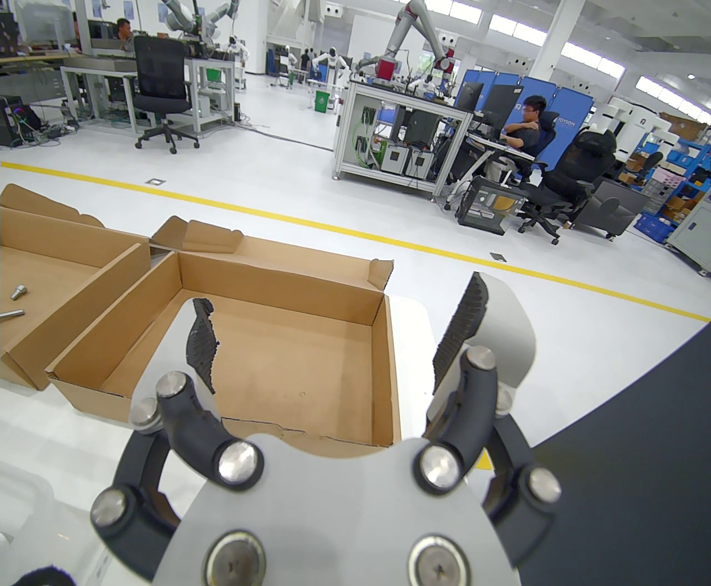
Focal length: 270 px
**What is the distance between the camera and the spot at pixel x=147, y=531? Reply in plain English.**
About 0.05 m from the camera.

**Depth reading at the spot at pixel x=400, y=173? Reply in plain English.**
Close to 2.63 m.

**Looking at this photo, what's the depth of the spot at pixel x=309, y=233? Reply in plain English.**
Close to 1.89 m.

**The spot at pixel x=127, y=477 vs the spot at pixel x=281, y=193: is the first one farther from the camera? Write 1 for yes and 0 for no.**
0

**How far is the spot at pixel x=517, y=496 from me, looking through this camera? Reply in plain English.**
0.06 m from the camera.

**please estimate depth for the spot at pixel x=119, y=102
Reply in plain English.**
Close to 3.15 m.

